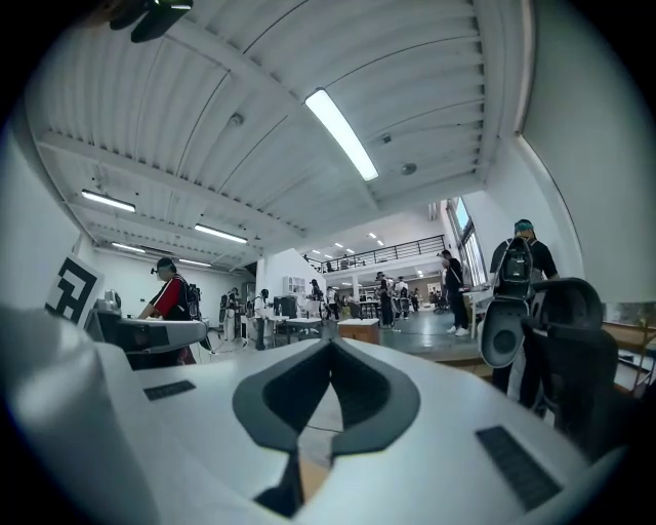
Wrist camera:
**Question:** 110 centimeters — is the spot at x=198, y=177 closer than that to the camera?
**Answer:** no

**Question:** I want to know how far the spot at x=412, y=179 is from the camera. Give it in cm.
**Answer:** approx. 202.4 centimeters

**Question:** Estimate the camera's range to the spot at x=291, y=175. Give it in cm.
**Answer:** approx. 189.7 centimeters

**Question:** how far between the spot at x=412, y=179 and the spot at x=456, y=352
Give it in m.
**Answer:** approx. 2.527 meters

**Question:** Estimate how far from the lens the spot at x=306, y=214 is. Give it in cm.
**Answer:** approx. 282.2 centimeters

